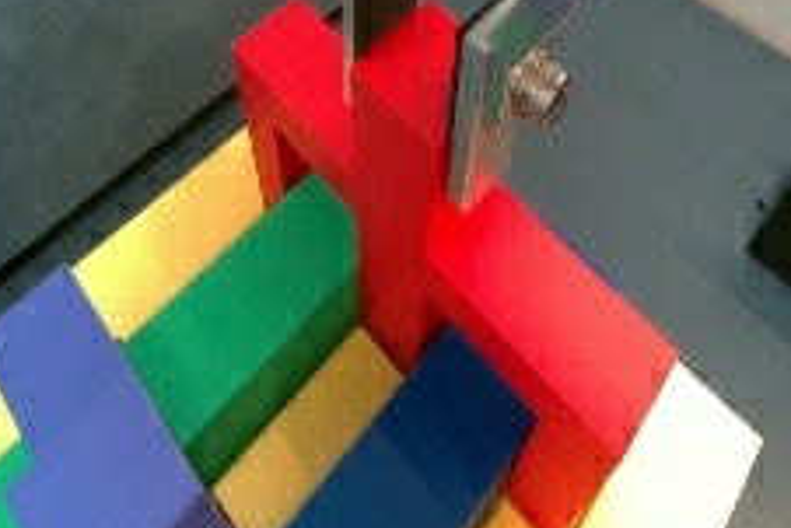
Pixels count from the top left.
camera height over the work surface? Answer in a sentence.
It's 10 in up.
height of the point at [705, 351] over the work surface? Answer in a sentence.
It's 0 in up.
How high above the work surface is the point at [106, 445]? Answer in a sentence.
It's 5 in up.
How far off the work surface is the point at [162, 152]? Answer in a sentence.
Its height is 0 in.
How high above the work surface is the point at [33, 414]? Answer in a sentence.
It's 4 in up.
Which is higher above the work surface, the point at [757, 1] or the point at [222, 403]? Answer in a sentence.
The point at [757, 1] is higher.
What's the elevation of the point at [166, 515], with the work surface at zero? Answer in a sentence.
Its height is 5 in.
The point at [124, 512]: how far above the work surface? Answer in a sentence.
Its height is 5 in.
